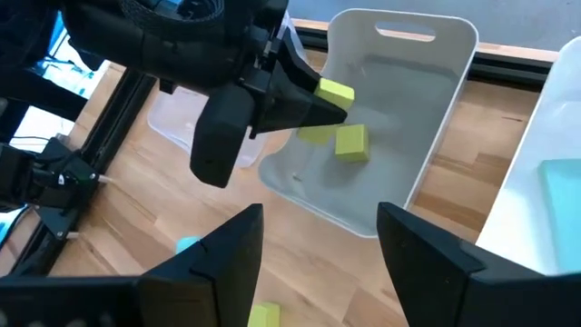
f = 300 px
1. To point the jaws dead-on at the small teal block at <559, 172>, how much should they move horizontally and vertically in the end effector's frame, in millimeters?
right 202 mm, down 33 mm
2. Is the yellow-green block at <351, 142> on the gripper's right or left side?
right
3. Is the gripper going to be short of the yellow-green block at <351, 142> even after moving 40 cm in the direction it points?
no
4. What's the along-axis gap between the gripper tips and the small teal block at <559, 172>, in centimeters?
approx. 12 cm
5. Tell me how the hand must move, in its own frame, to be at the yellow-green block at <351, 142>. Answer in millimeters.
right 47 mm, down 30 mm, forward 200 mm
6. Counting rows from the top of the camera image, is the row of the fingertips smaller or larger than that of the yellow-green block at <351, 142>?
larger
